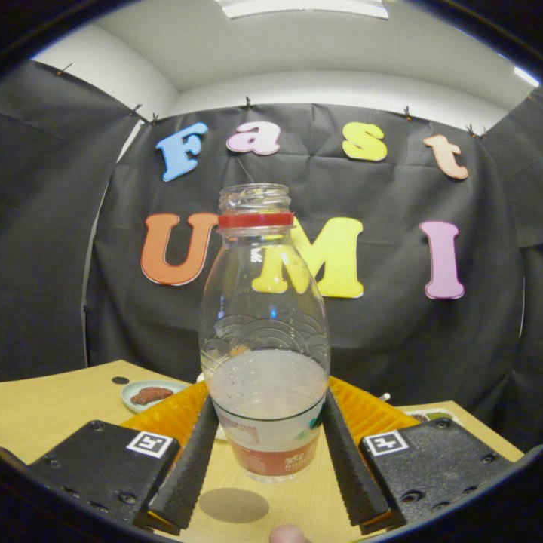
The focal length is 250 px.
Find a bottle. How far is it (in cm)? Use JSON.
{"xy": [263, 330], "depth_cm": 9.6}
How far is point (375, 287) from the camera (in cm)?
71.4
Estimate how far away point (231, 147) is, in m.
0.937
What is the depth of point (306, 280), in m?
0.104
